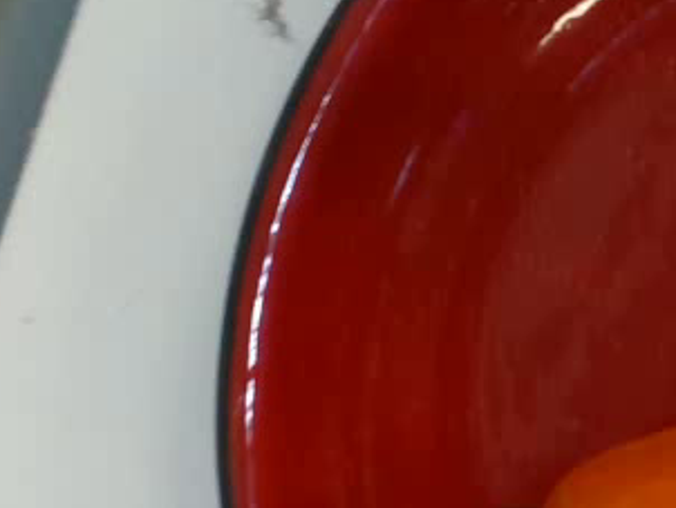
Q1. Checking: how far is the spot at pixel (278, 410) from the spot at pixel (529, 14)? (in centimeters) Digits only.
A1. 9

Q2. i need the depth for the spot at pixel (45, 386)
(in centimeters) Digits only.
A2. 29

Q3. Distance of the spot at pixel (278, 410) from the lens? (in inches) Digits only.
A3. 10

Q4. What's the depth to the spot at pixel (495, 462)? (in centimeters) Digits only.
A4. 25

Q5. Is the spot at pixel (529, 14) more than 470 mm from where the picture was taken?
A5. No.

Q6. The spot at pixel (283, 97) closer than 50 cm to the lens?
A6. Yes.

